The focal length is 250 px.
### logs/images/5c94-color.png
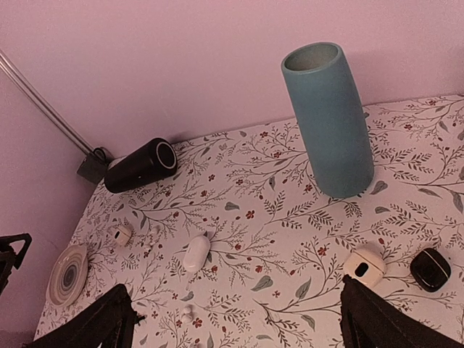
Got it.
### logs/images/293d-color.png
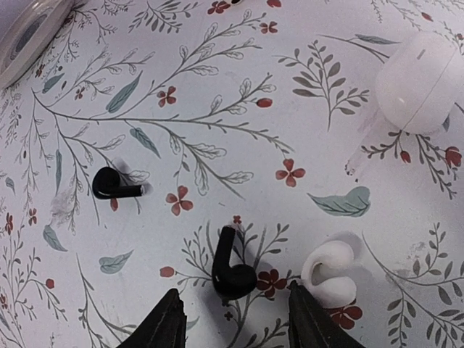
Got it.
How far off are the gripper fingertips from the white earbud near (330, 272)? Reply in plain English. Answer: The white earbud near (330, 272) is located 41 millimeters from the end effector's fingertips.
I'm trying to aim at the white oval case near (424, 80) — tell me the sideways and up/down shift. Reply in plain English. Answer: For a straight-on approach to the white oval case near (424, 80), shift the end effector 83 millimeters right and 89 millimeters up.
